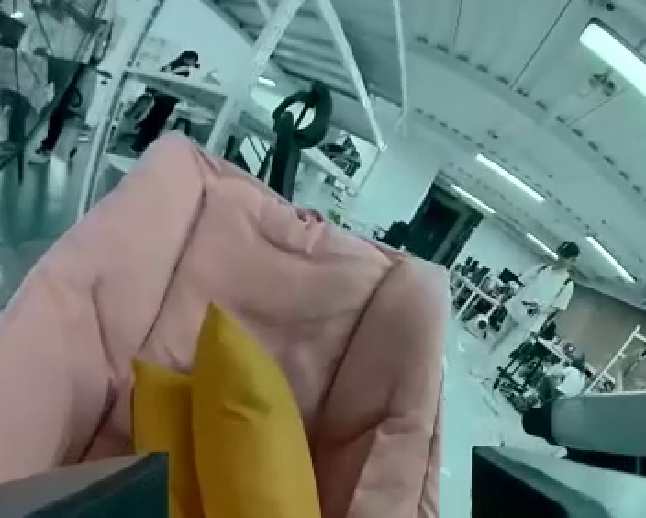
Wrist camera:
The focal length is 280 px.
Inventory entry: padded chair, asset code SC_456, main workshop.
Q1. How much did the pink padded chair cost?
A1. The photo can't tell.

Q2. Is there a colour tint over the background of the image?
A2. Yes, the background has a blue-green tint.

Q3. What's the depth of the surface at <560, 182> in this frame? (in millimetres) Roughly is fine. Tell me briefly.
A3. Approximately 3520 millimetres.

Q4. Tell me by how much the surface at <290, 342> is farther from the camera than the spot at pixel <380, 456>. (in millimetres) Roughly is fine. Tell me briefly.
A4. 159 millimetres more distance.

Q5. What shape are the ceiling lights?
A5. Long, thin strips

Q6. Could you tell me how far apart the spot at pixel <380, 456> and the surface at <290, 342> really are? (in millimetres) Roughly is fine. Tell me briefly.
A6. Estimated: 250 millimetres.

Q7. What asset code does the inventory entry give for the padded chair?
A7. The asset code given for the padded chair is SC_456.

